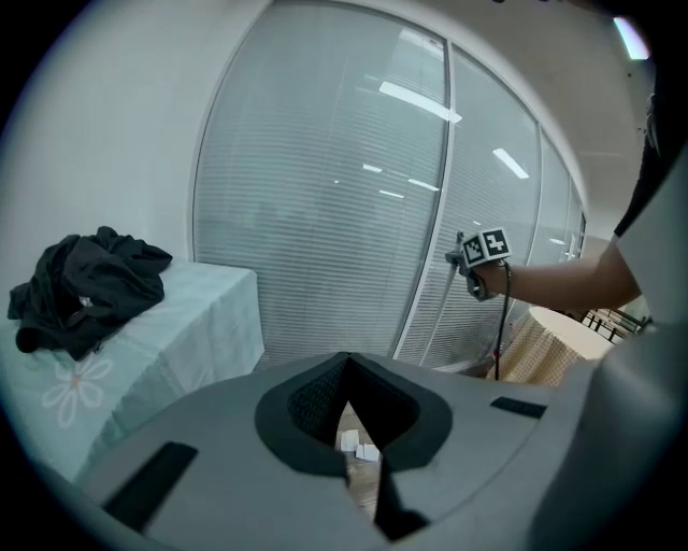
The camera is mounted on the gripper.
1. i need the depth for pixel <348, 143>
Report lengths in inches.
About 21.7in
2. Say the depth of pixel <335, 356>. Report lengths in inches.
About 3.9in
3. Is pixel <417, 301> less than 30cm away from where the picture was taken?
No
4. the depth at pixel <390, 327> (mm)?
About 863mm
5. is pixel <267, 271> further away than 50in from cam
No
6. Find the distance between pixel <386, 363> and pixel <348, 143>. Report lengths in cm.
About 74.2cm
